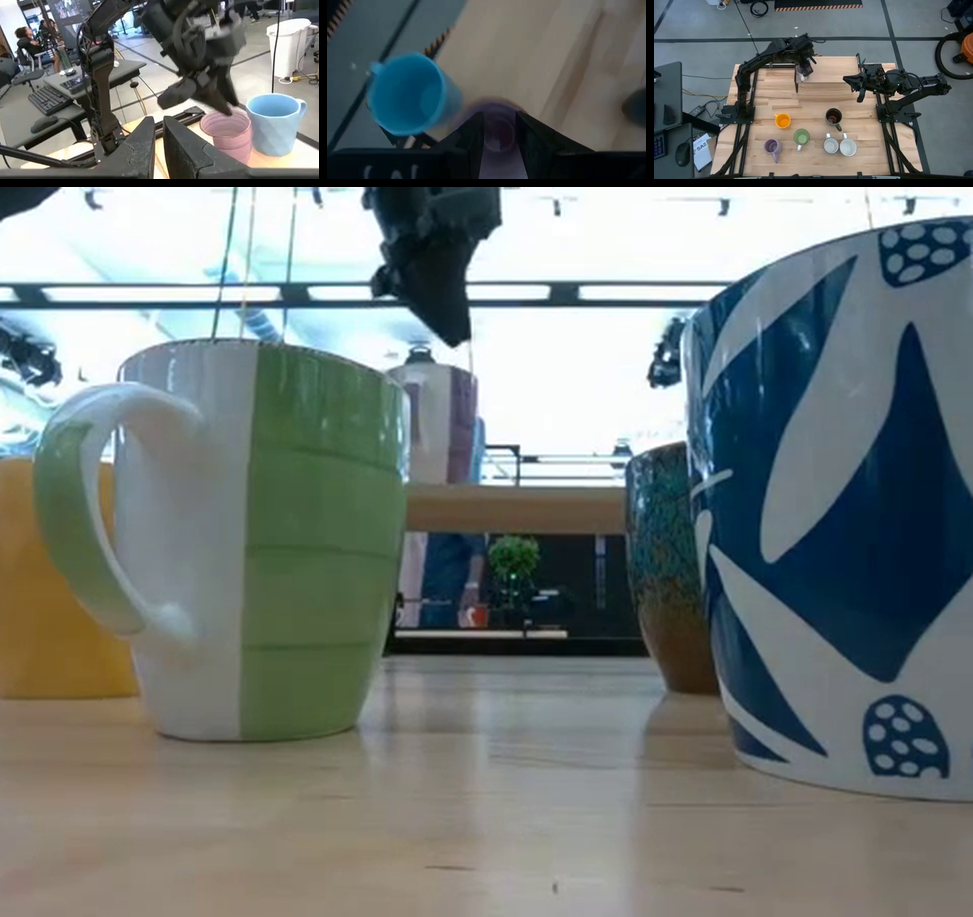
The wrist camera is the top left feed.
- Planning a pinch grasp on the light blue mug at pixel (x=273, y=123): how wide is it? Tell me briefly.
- Looks like 8.7 cm.
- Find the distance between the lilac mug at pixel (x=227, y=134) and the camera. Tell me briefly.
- Around 37.8 cm.
